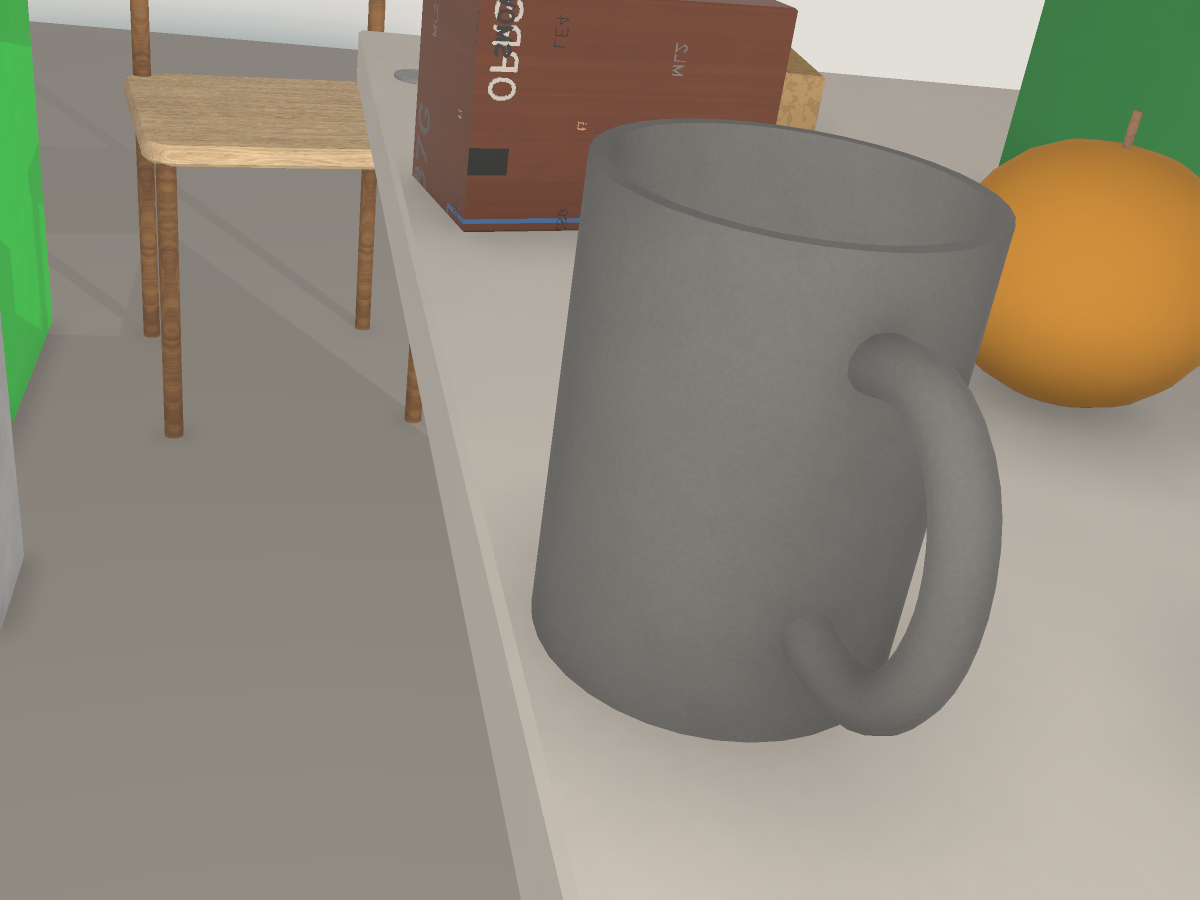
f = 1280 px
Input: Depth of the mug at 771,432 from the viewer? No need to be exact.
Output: Looks like 20 centimetres.
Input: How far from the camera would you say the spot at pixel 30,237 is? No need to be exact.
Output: About 207 centimetres from the camera.
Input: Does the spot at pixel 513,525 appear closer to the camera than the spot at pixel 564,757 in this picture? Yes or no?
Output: No
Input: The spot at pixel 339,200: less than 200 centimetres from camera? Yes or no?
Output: No
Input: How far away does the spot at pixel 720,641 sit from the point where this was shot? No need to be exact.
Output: It's 21 centimetres away.
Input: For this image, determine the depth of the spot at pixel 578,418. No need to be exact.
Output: It's 22 centimetres away.
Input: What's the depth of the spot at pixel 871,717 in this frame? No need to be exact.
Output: Around 19 centimetres.
